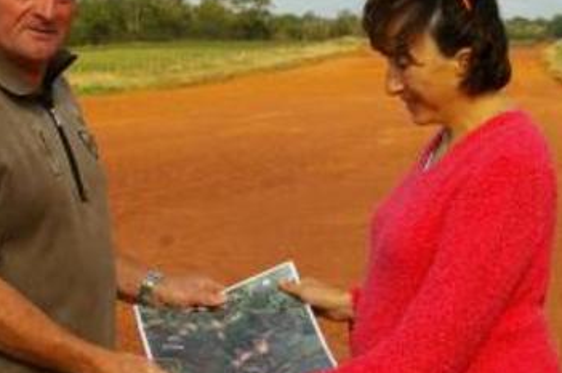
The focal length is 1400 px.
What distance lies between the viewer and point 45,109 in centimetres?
296

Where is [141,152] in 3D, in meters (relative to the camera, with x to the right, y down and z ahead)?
(-2.17, -0.52, 21.73)

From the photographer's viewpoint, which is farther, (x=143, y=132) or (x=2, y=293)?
(x=143, y=132)

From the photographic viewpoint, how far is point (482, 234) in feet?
8.32

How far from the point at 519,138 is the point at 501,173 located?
0.31 feet

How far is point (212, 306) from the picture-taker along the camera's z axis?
3384 mm

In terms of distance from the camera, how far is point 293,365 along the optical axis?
303cm

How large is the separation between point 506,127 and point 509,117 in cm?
3

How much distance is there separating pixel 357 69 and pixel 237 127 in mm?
35839

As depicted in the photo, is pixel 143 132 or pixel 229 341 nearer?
pixel 229 341

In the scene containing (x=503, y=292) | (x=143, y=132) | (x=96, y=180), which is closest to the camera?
(x=503, y=292)

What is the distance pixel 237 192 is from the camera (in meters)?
16.8

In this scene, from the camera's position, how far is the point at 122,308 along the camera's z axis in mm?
9885

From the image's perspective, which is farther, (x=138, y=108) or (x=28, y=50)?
(x=138, y=108)

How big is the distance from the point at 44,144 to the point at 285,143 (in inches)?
822

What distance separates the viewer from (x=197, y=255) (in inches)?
493

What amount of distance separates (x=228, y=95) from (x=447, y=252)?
39.2m

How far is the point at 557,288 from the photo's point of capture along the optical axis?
11214mm

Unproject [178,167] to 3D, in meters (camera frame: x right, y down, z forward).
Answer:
(-1.44, -0.27, 19.60)

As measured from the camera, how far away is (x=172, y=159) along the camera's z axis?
20.7m

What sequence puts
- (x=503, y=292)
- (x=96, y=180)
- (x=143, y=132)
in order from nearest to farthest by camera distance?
(x=503, y=292) < (x=96, y=180) < (x=143, y=132)

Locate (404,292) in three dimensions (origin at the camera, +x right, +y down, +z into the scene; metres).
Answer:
(0.24, 0.20, 2.69)

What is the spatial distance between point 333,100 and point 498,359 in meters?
35.8
